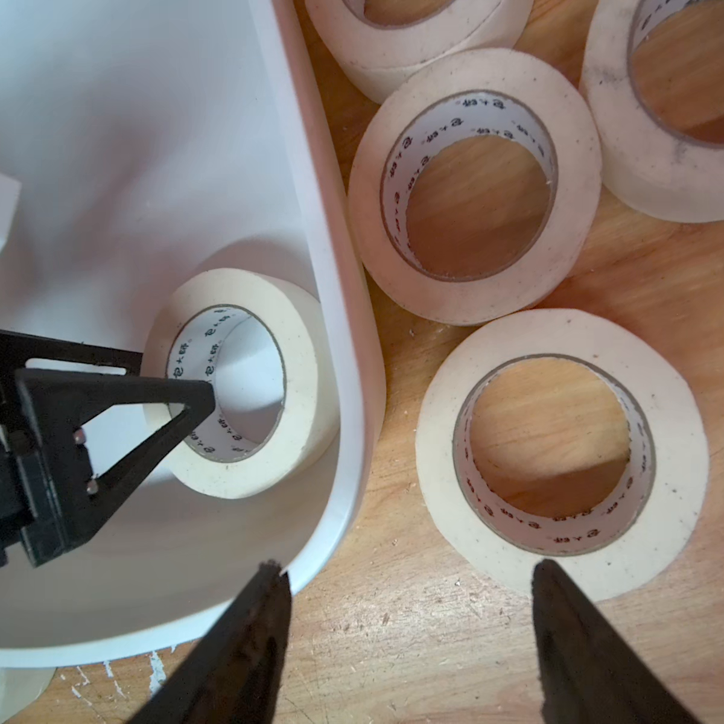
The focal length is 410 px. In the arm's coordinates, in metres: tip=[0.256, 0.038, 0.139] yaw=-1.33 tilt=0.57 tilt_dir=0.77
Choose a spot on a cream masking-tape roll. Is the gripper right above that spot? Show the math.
Cream masking-tape roll: pixel (502, 94)
Spot straight below the gripper: (485, 461)
Gap right in the picture ~ 0.012 m
Gap up in the picture ~ 0.161 m
Picture right, in the arm's axes = (cos(yaw), sin(yaw)) = (cos(-1.33), sin(-1.33)) = (0.238, -0.971)
Picture up, in the arm's axes = (-sin(yaw), cos(yaw)) = (0.971, 0.238)
Move = gap right * picture right + gap up * picture up = 0.012 * (0.238, -0.971) + 0.161 * (0.971, 0.238) = (0.159, 0.027) m
Goal = tip + move = (0.256, 0.038) + (0.159, 0.027) = (0.415, 0.065) m
Length of the move = sqrt(0.159**2 + 0.027**2) = 0.161 m
Lined up (within 0.02 m)? 0.161 >= 0.02, so no
